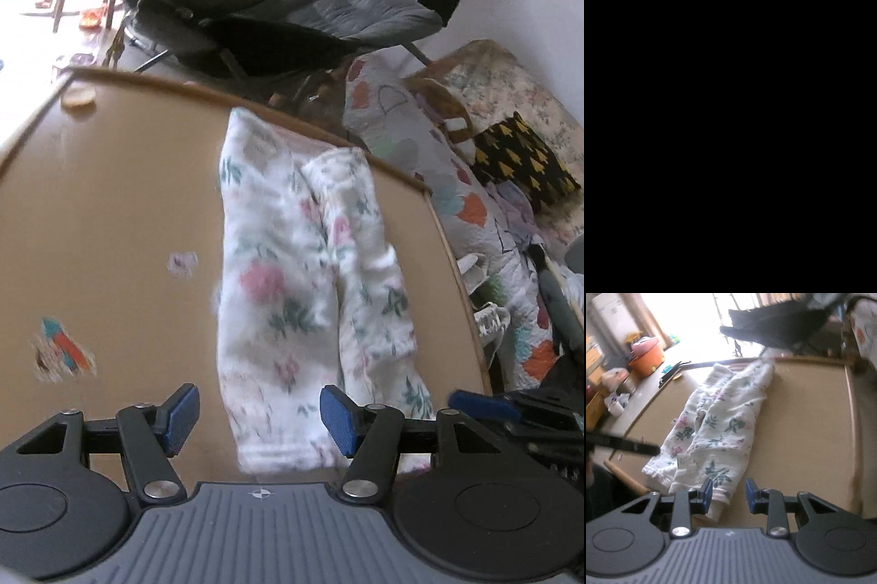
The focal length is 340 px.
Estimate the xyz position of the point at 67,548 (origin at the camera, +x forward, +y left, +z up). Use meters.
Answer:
(0.032, 0.034, -0.040)

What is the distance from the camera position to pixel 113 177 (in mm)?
204

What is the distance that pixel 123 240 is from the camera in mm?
187

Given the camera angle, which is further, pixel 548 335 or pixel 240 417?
pixel 548 335

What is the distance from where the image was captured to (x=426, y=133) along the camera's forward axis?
86.9 cm

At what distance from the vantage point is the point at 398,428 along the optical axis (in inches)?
3.49

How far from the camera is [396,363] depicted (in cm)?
23.1

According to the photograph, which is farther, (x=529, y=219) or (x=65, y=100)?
(x=529, y=219)

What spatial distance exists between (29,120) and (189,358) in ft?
0.768

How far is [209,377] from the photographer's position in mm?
174

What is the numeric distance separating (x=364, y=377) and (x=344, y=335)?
0.031 metres

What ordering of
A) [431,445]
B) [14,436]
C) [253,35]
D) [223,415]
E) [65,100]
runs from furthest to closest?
[253,35], [65,100], [223,415], [14,436], [431,445]

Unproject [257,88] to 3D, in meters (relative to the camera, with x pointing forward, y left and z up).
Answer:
(0.663, 0.068, 0.465)

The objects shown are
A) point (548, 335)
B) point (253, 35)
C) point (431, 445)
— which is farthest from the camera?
point (548, 335)

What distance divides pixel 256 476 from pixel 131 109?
0.993 feet

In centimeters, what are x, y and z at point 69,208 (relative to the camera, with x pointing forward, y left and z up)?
(17.6, 13.9, 5.5)

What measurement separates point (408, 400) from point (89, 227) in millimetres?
244

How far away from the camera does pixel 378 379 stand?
8.49 inches

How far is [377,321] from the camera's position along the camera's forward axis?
0.231 meters

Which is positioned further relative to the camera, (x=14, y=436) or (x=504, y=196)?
(x=504, y=196)

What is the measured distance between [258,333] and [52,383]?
115 millimetres

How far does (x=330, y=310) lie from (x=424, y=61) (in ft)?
4.938

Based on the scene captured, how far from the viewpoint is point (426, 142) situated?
0.860 m
